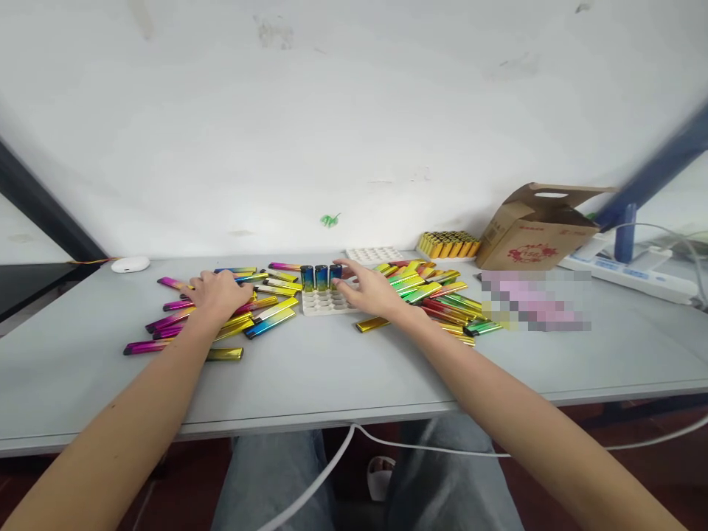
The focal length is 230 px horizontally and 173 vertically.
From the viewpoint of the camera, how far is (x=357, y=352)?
0.318 m

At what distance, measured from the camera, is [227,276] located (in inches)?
14.14

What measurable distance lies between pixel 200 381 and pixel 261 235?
365mm

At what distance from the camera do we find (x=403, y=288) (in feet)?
1.419

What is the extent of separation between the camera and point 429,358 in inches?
11.31

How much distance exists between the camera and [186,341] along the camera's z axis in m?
0.252

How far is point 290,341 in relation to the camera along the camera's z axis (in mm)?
321

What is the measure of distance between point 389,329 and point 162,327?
33.4cm

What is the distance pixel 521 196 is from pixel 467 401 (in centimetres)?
46.3

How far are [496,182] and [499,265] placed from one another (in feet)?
0.742

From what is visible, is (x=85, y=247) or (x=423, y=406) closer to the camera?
(x=423, y=406)

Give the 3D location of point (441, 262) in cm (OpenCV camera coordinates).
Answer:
(19.0, -0.8, 53.6)

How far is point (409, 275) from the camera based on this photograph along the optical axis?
1.501ft

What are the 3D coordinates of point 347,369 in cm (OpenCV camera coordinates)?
(-1.0, 17.4, 29.6)

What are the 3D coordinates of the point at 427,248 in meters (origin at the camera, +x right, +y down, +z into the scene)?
(0.163, -0.049, 0.547)

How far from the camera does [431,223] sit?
1.852 ft

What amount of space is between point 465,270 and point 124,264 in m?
0.699

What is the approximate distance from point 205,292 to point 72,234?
1.303ft

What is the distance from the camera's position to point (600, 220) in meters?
0.613
